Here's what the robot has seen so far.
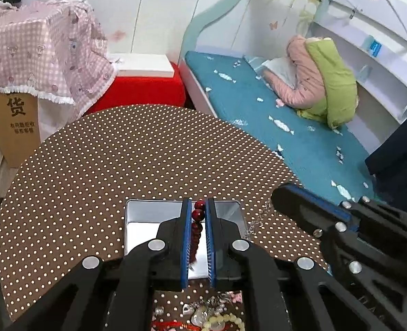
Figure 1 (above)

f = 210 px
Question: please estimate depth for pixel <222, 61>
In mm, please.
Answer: 1488

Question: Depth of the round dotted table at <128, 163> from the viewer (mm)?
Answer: 347

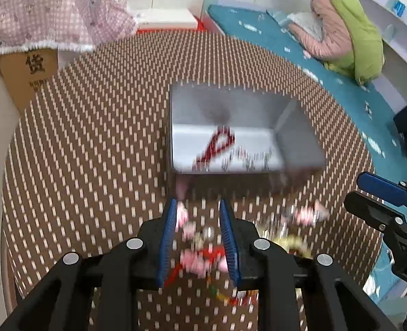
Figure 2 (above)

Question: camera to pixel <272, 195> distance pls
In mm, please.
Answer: 217

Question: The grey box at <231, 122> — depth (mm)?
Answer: 248

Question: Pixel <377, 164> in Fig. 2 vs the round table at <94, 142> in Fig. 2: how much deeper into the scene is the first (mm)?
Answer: 499

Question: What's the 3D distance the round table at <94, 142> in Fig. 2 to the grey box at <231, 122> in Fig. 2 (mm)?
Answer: 163

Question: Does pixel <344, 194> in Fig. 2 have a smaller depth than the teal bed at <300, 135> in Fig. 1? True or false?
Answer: true

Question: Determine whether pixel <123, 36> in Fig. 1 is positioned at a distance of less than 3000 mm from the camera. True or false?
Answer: true

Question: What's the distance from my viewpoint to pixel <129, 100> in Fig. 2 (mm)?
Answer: 260

